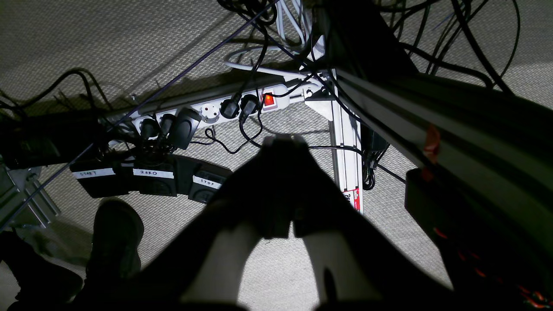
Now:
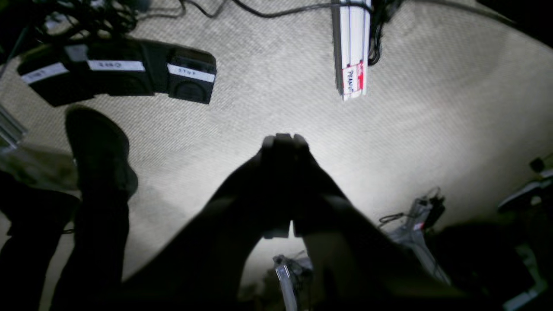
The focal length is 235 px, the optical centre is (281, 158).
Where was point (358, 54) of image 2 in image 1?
[354, 181]
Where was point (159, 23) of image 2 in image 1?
[194, 146]
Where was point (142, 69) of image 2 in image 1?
[172, 177]
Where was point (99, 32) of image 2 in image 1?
[147, 152]
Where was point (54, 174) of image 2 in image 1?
[69, 251]
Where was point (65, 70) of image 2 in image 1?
[113, 173]
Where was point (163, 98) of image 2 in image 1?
[183, 198]
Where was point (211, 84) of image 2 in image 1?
hidden
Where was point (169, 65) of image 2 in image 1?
[194, 176]
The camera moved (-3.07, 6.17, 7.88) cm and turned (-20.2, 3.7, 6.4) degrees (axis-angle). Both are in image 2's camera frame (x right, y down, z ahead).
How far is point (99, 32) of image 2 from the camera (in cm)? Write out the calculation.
In image 1: (147, 152)
Lens distortion: small
With the camera's turn undone = (147, 152) rotated by (20.2, -3.7, -6.4) degrees = (112, 81)
Shift in y = 81 - 32 = 49 px
Pixels from centre = 81 - 158 = -77 px
Depth = (focal length × move down - pixels from centre × move ahead) / shift = (235 × 6.17 - (-77) × 7.88) / 49 = (1449.95 - (-606.76)) / 49 = 2056.71 / 49 = 42.0 cm
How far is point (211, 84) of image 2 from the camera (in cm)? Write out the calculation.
In image 1: hidden, so can't triangulate
Estimated depth ≈ 53.8 cm
